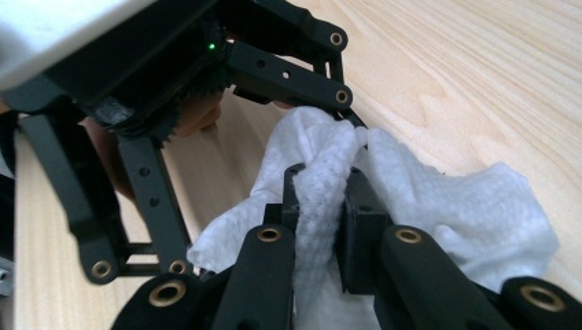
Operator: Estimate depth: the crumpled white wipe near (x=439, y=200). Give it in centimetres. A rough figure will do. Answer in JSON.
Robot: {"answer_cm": 9}
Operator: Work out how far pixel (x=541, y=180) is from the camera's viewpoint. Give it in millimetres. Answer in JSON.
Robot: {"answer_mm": 131}
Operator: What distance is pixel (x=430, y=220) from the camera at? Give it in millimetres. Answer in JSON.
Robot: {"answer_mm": 87}
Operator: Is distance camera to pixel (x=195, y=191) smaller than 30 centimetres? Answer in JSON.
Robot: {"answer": true}
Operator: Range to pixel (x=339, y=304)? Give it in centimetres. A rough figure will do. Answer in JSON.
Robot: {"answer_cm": 8}
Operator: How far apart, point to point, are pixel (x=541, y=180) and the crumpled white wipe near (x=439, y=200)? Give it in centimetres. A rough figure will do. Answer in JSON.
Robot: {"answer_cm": 8}
